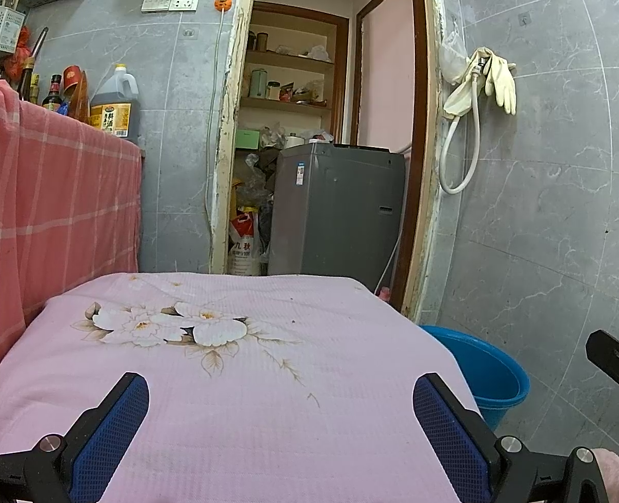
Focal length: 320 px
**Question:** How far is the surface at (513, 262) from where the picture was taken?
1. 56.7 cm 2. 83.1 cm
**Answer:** 2

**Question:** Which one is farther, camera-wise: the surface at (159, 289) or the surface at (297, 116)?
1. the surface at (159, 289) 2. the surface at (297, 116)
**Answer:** 2

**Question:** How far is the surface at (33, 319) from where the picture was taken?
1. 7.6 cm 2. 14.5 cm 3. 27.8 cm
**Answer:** 3

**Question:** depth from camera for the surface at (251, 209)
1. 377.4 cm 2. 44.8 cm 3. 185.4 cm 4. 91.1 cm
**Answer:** 3

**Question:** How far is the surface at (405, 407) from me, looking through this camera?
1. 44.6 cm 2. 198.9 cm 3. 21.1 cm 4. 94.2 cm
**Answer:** 3

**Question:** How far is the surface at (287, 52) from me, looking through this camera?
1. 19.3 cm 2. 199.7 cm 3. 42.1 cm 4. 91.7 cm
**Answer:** 2

